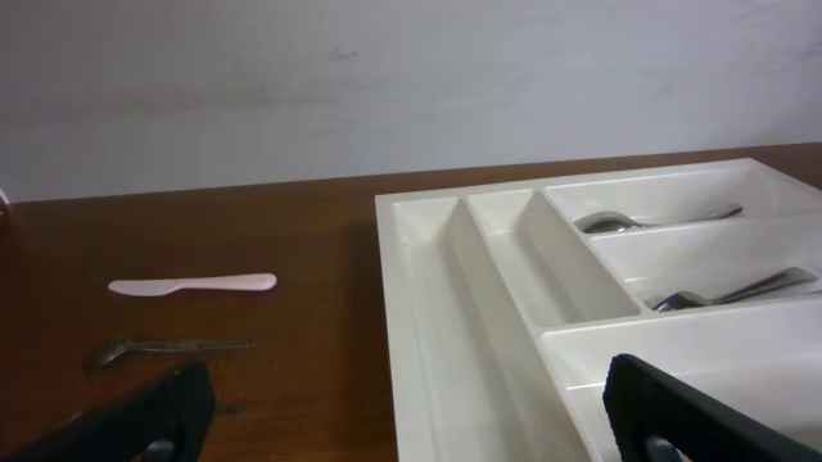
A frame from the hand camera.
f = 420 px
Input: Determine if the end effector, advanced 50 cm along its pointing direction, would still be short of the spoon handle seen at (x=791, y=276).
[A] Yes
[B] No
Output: [B]
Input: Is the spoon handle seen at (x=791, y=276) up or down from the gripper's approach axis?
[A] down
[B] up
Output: [A]
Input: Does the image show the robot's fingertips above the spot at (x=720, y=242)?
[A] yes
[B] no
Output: [B]
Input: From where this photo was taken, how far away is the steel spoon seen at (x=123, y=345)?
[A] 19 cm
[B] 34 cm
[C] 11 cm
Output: [B]
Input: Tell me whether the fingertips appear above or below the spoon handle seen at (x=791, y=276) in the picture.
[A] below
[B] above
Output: [A]
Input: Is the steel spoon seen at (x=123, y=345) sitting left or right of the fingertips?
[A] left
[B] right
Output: [A]
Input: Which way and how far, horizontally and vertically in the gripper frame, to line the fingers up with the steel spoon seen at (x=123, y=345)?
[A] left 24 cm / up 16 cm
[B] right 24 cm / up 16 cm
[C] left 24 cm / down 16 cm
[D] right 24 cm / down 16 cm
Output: [C]
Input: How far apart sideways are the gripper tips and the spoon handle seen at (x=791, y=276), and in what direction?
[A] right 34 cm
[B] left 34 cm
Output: [A]
